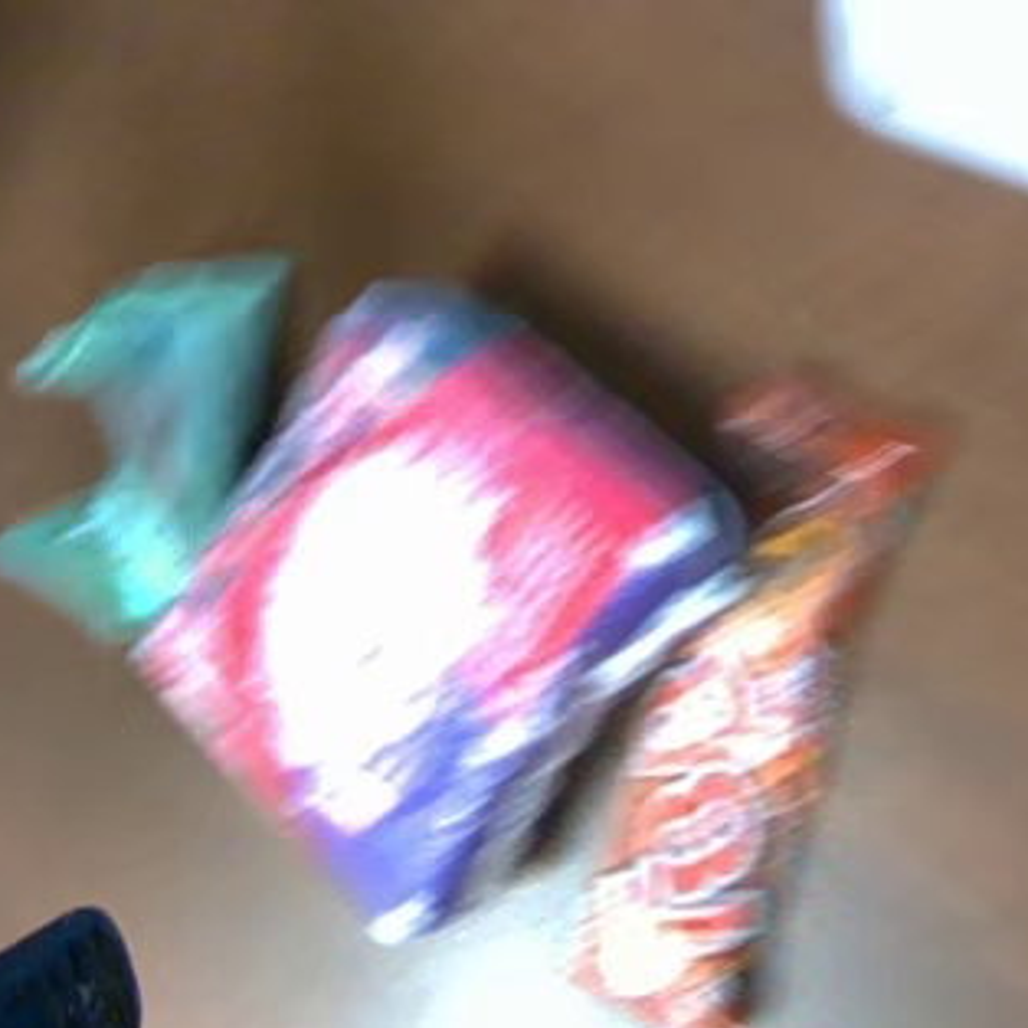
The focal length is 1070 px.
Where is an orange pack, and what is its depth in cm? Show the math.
Location: (728, 748)
Edge pixels: (641, 1012), (837, 404)
Size in pixels = √((837 - 641)² + (1012 - 404)²) = 639 px
Real size ≈ 17.5 cm
Distance = focal length × real size / size in pixels = 1070 × 17.5 / 639 = 29.3 cm
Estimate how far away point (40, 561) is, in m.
0.331
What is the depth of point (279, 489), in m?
0.285
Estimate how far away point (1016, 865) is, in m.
0.275
